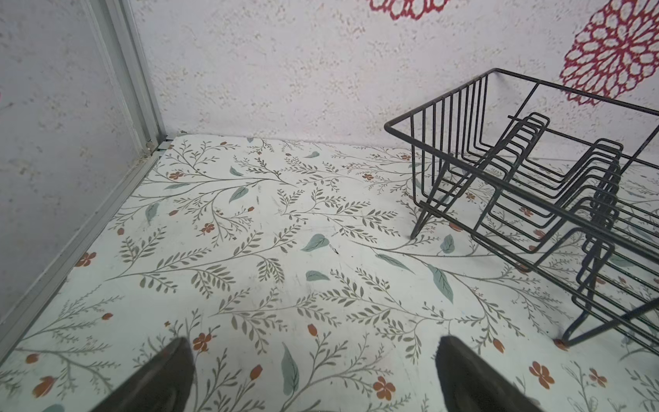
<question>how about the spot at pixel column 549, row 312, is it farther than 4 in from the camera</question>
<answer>yes</answer>
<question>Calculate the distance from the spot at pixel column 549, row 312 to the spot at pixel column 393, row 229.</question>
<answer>About 6.2 in apart.</answer>
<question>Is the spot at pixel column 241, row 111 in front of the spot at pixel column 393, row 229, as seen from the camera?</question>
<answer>no</answer>
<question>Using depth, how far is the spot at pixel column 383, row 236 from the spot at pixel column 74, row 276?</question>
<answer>11.6 in or so.</answer>
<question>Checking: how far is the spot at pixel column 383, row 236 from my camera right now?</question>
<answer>I'd say 11.7 in.</answer>
